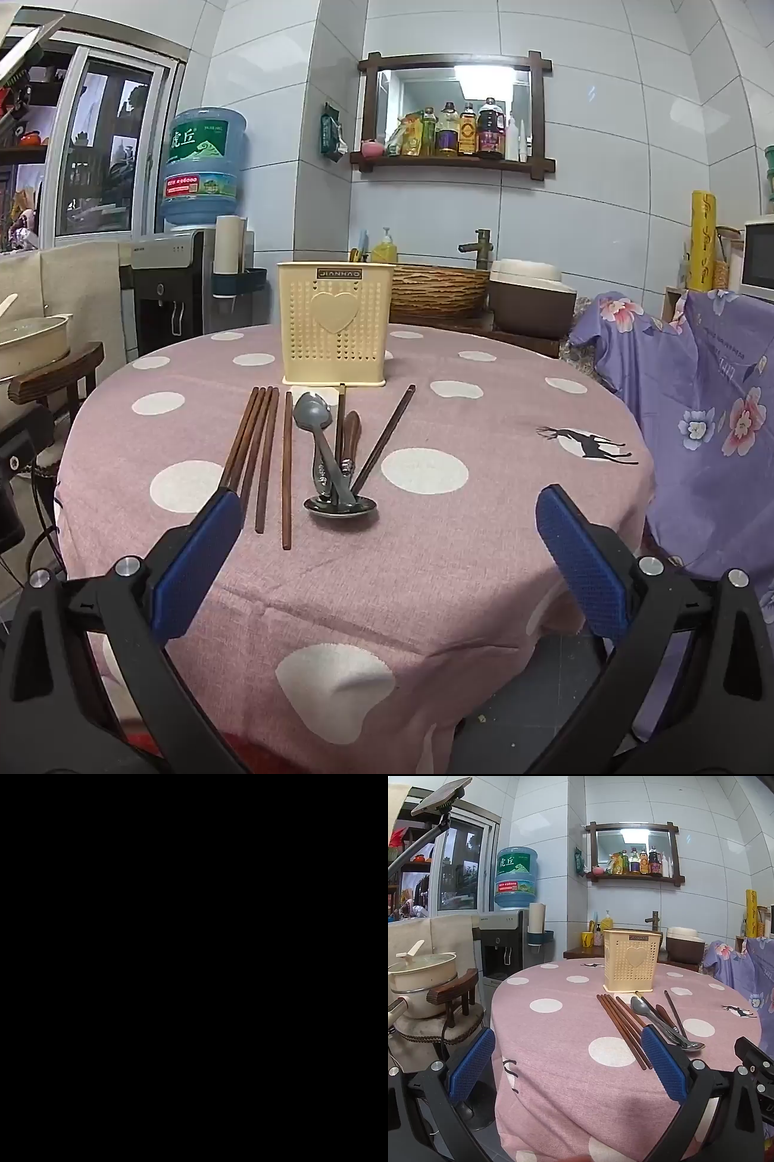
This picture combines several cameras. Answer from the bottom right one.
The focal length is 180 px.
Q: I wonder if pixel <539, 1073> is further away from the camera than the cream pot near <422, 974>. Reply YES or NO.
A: NO.
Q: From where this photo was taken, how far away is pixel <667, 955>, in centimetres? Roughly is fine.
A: Maybe 99 cm.
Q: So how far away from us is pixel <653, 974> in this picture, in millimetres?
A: 458 mm, roughly.
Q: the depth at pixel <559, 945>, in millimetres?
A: 1152 mm or so.
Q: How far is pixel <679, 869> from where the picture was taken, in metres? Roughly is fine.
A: Pixel <679, 869> sits about 1.09 m away.
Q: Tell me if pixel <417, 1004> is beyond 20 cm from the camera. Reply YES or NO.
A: YES.
